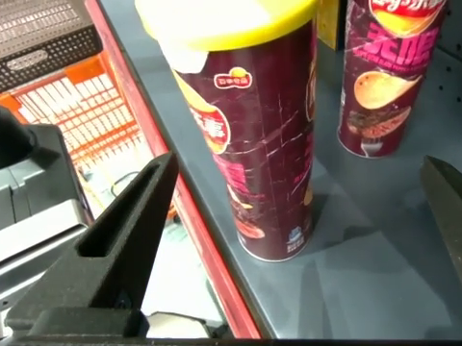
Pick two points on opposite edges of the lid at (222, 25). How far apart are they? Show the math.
Physical size ≈ 6.0 cm
Edge pixels: (143, 25), (302, 25)
Apparent size = 302 − 143 = 159 px
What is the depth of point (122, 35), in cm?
51.9
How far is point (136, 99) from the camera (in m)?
0.421
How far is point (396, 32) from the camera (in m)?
0.228
